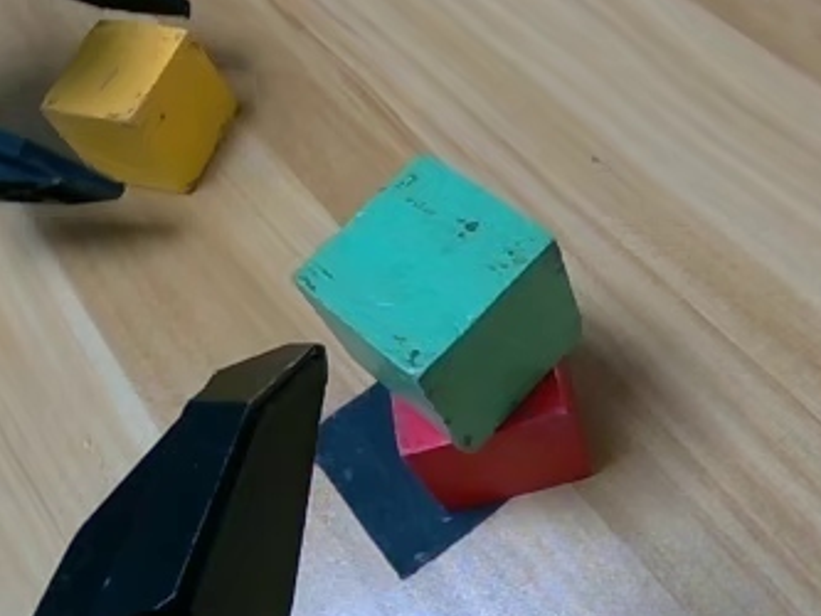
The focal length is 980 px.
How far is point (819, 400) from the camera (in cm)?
24.1
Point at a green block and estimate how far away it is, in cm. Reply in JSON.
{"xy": [442, 287], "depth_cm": 19.9}
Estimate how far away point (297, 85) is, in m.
0.352
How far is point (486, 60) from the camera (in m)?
0.334
